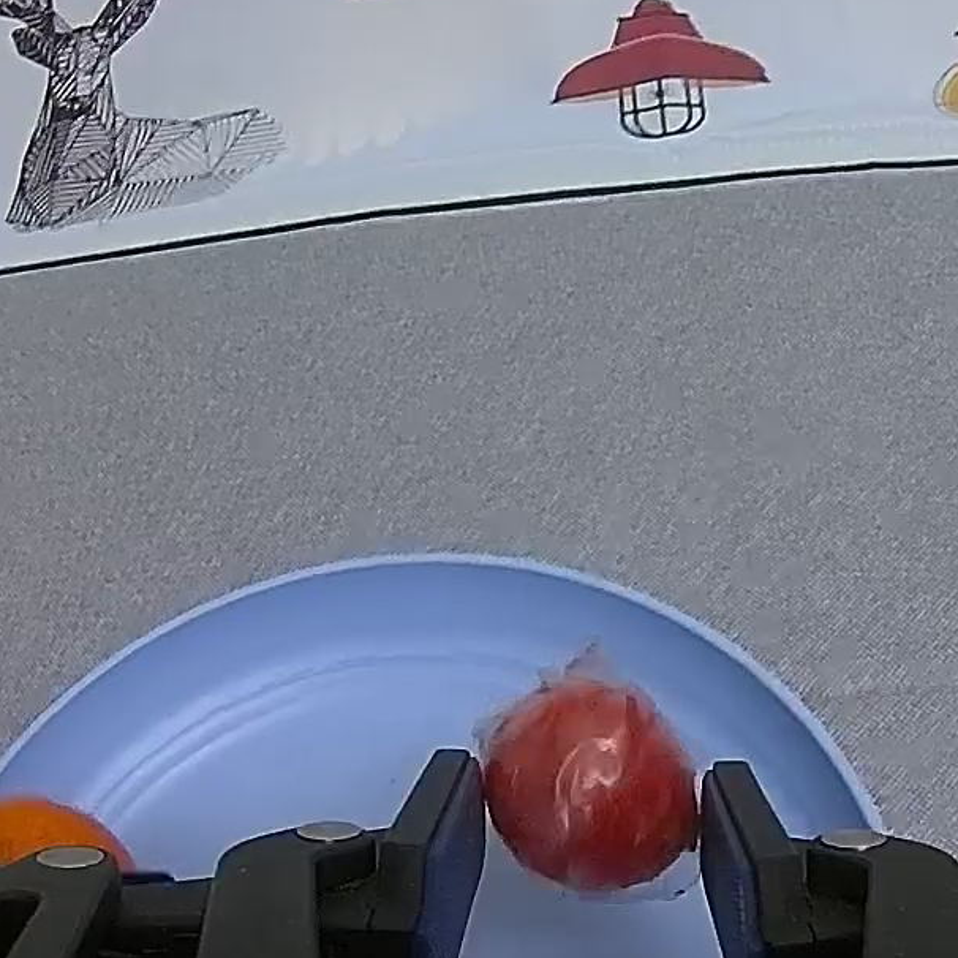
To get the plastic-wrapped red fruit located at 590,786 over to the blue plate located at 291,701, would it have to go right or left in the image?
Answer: left
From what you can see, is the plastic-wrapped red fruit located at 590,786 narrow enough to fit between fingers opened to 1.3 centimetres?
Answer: nope
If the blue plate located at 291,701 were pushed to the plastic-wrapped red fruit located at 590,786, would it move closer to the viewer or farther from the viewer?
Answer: closer
